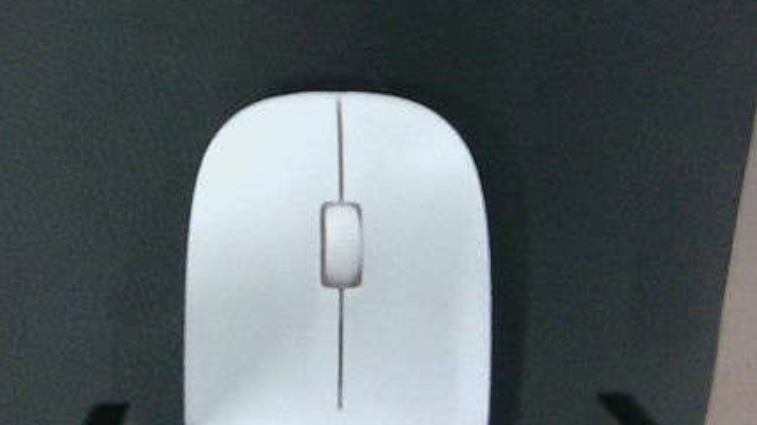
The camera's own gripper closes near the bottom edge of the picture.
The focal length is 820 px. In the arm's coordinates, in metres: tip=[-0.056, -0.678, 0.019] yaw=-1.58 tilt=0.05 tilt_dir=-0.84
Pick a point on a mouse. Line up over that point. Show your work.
Mouse: at (337, 305)
Where the gripper would land: (356, 423)
Gap right in the image ≈ -0.003 m
Gap up in the image ≈ 0.026 m
Image right, in the arm's axes = (cos(yaw), sin(yaw)) = (cos(-1.58), sin(-1.58)) = (-0.009, -1.000)
Image up, in the arm's axes = (-sin(yaw), cos(yaw)) = (1.000, -0.009)
Move = gap right · image right + gap up · image up = -0.003 · (-0.009, -1.000) + 0.026 · (1.000, -0.009) = (0.026, 0.003) m
New position = tip + move = (-0.056, -0.678) + (0.026, 0.003) = (-0.030, -0.675) m
Distance to move = √(0.026² + 0.003²) = 0.026 m
Lined up before moving (within 0.02 m)? 0.026 ≥ 0.02, so no
